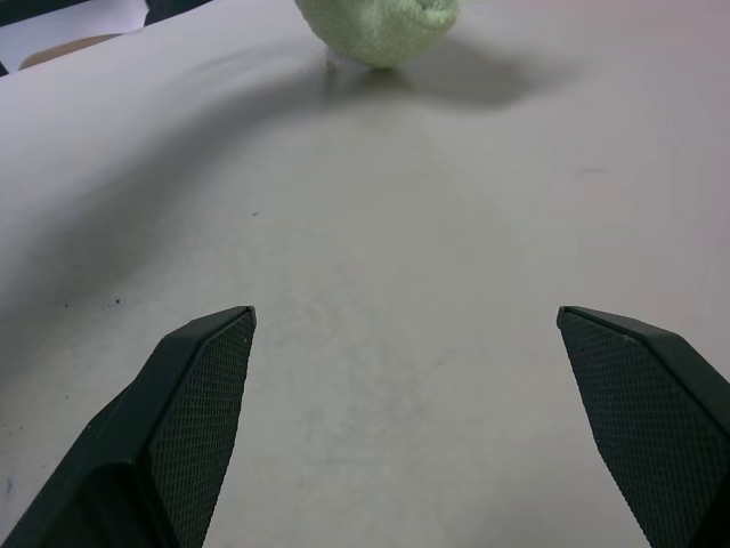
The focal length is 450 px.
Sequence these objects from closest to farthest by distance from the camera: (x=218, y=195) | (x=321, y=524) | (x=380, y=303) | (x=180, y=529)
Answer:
(x=180, y=529) → (x=321, y=524) → (x=380, y=303) → (x=218, y=195)

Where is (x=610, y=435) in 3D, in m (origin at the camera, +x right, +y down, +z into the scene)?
(0.046, 0.030, 0.082)

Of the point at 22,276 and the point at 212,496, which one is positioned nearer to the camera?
the point at 212,496

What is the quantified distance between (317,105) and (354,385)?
0.868 ft

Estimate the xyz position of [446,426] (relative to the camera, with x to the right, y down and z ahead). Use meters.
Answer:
(0.033, 0.058, 0.172)

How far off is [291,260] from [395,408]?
106 millimetres

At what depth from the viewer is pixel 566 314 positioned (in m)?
0.099

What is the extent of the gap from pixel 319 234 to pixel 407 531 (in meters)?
0.162

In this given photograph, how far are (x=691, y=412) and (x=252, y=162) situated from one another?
0.309 metres

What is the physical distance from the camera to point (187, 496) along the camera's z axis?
0.215 feet

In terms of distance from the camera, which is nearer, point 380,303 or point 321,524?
point 321,524

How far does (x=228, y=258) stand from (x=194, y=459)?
0.201m

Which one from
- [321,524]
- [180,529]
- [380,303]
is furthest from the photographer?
[380,303]

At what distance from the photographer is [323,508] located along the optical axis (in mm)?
159

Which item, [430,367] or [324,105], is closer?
[430,367]

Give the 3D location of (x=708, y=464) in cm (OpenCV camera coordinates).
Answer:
(4.7, 2.6, 6.0)

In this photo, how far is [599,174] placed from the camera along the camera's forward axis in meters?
0.270

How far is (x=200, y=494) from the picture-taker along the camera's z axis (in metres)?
0.070

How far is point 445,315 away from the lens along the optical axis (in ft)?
0.687

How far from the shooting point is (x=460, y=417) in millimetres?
174

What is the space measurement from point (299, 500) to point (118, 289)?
0.165 m

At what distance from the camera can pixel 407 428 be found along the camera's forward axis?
0.175 meters

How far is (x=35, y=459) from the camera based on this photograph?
191 mm
